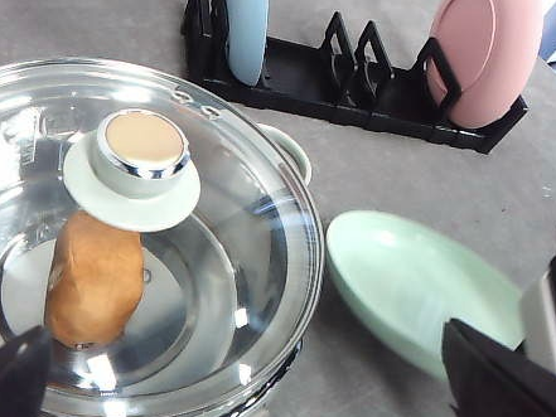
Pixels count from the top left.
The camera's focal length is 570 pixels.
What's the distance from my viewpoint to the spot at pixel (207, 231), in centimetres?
44.9 centimetres
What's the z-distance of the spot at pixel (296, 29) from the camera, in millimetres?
791 millimetres
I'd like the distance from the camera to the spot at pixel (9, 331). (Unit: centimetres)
35.6 centimetres
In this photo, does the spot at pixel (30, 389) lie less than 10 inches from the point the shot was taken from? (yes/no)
Yes
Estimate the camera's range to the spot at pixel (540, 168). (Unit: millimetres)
790 millimetres
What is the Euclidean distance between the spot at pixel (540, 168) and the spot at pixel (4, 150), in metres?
0.680 metres
